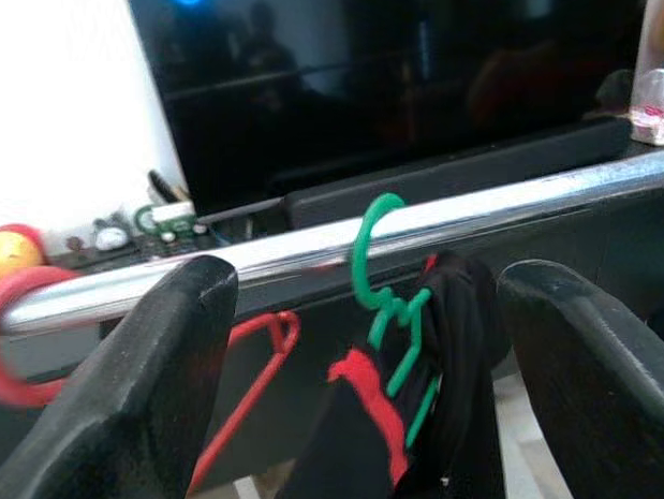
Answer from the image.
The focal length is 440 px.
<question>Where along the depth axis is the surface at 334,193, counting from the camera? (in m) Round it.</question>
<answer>approximately 0.76 m</answer>
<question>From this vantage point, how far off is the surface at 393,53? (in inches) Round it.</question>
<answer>approximately 32 in</answer>
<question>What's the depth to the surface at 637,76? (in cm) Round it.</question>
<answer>approximately 97 cm</answer>
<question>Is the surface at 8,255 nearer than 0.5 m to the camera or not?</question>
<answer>nope</answer>
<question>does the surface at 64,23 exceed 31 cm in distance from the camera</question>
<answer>yep</answer>
